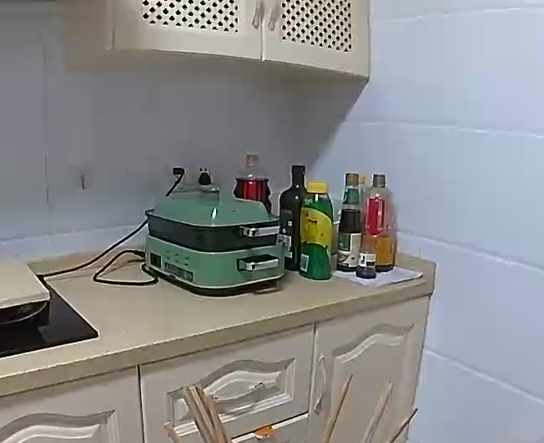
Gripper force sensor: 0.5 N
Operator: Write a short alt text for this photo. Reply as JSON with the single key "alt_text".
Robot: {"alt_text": "A green electric cooker and a group of bottles on a beige kitchen counter in a corner with pale walls"}
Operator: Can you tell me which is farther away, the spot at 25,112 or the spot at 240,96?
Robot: the spot at 240,96
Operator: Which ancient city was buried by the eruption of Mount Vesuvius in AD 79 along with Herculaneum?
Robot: Pompeii
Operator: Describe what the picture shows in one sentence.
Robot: A kitchen corner has cream cabinets above and below a beige counter, which holds a green electric cooker with a cord, several bottles, and part of a black cooktop at the left.
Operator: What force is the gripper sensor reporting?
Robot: 0.5 N
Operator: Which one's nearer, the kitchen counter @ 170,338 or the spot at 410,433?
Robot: the kitchen counter @ 170,338
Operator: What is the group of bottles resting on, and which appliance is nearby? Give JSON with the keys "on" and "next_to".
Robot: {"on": "the kitchen counter", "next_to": "the green electric cooker"}
